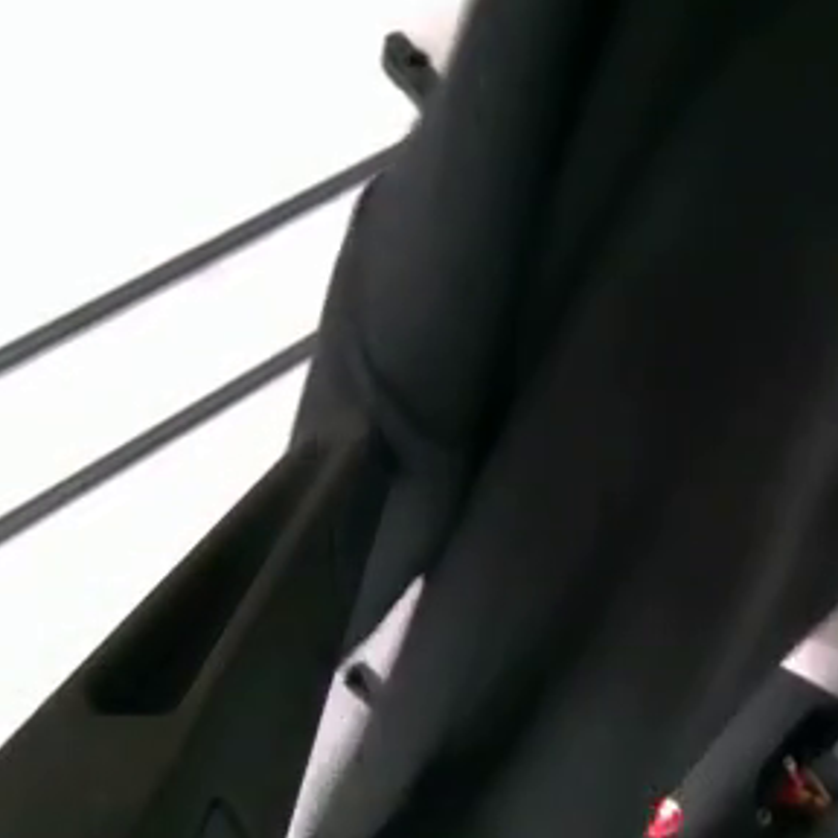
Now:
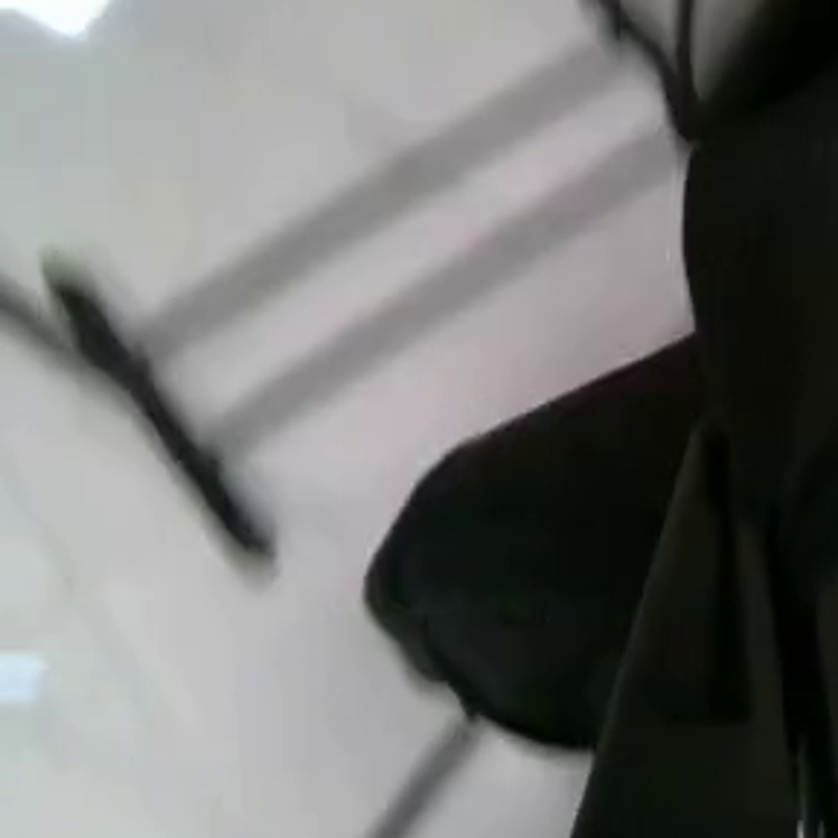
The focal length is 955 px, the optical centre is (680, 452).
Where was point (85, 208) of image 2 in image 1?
out of view
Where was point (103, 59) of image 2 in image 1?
out of view
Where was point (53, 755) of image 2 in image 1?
out of view
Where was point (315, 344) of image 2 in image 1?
[32, 465]
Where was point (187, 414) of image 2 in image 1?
out of view
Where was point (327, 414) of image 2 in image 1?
[41, 554]
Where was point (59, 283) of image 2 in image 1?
out of view
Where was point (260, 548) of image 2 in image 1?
out of view
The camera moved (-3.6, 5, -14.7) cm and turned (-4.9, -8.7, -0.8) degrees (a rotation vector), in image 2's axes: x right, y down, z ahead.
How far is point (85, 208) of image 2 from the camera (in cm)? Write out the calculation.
Match in image 1: out of view, so can't triangulate
Estimated depth ≈ 107.8 cm
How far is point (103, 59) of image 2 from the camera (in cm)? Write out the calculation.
Match in image 1: out of view, so can't triangulate
Estimated depth ≈ 112.4 cm
